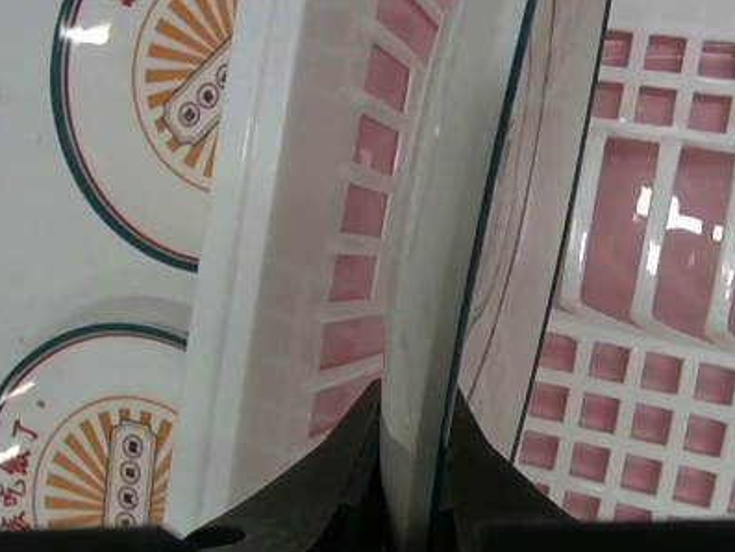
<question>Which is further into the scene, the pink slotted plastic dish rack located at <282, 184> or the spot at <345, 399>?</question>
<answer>The spot at <345, 399></answer>
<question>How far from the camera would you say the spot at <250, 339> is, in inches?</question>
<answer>Roughly 6.9 in</answer>
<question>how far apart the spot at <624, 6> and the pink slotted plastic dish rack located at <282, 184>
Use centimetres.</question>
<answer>Roughly 17.1 cm</answer>
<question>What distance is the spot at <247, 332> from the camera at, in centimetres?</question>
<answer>Roughly 17.6 cm</answer>
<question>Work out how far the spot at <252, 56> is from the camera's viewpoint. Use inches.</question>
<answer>Roughly 6.9 in</answer>
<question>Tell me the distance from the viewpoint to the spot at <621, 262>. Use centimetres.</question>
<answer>Roughly 27.1 cm</answer>
